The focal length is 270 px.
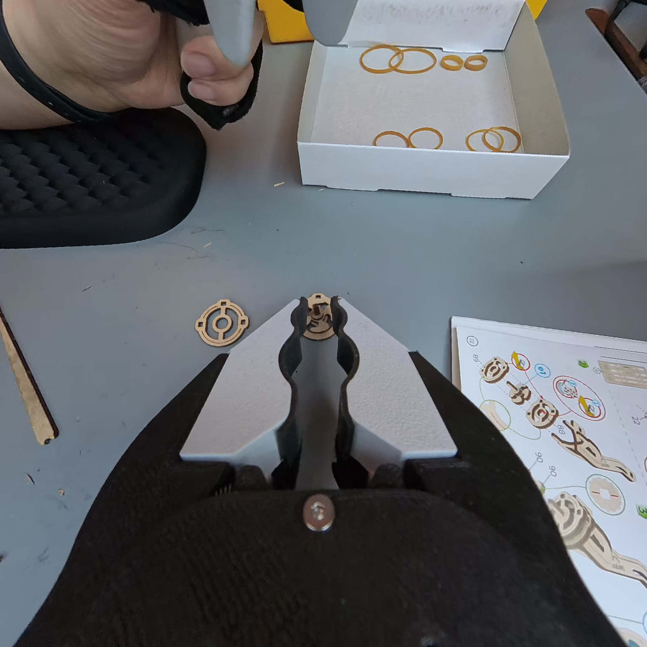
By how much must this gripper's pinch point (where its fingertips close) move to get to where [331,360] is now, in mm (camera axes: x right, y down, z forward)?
(6, 35, 5)

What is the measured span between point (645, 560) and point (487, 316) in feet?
0.383

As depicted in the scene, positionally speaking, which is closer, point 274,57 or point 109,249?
point 109,249

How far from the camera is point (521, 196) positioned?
7.55 inches

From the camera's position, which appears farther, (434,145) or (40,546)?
(434,145)

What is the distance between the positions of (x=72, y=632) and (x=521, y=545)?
72 millimetres

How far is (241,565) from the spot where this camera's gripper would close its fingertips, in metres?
0.122

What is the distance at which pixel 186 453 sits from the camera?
0.211 ft

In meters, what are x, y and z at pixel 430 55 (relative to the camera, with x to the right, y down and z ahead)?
(0.101, -0.253, 0.256)

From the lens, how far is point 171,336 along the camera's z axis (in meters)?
0.167

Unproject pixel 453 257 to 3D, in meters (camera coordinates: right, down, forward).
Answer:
(0.086, -0.043, 0.180)

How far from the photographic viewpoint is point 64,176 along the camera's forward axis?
7.52 inches

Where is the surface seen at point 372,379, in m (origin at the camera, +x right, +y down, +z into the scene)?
(0.015, 0.017, 0.084)

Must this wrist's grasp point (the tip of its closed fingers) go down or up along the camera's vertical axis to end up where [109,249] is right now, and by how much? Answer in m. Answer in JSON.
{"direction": "up", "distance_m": 0.039}

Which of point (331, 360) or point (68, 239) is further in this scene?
point (68, 239)

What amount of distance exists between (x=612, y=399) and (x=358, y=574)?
0.564 feet

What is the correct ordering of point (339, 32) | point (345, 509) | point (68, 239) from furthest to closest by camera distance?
point (68, 239)
point (339, 32)
point (345, 509)

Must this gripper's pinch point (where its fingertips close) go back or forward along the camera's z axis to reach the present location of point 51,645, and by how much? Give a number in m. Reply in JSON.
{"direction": "back", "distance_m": 0.114}

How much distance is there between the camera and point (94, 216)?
0.585 feet

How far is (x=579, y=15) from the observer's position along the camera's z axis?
0.275 metres

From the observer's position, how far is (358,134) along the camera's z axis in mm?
223

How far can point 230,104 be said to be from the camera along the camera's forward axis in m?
0.158

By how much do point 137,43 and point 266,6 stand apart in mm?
194

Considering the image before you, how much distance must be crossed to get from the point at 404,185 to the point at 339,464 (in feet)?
0.611

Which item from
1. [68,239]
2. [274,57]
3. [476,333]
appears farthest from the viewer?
[274,57]

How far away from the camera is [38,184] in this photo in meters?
0.189

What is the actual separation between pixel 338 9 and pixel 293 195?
10.0 centimetres
